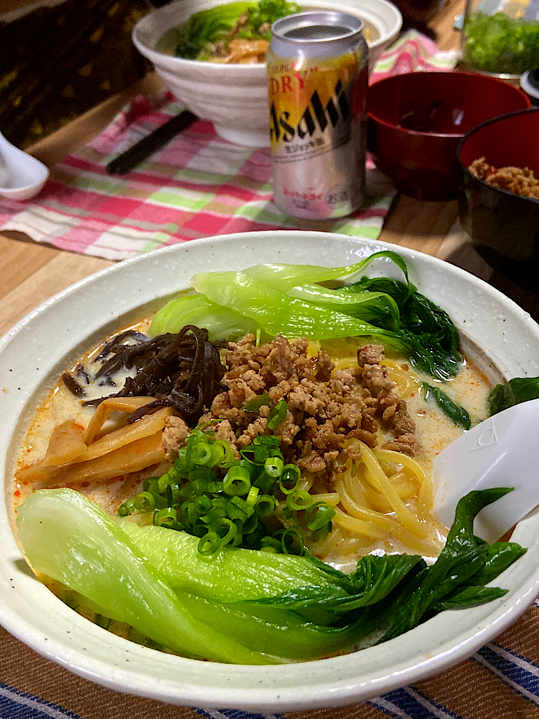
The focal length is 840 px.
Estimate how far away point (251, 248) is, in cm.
45.9
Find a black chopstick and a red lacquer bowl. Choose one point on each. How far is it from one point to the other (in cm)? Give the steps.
Black chopstick: at (150, 143), depth: about 63.4 cm
Red lacquer bowl: at (431, 126), depth: about 58.2 cm
Difference across the image: about 20.3 cm
Depth difference = 63.4 - 58.2 = 5.2 cm
Distance = sqrt(difference across the image^2 + depth difference^2) = sqrt(20.3^2 + 5.2^2) = 21.0 cm
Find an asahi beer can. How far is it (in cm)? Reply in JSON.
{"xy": [318, 114], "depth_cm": 48.2}
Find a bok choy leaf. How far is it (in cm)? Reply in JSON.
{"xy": [116, 574], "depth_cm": 32.0}
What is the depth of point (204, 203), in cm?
57.7
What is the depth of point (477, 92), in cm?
57.0
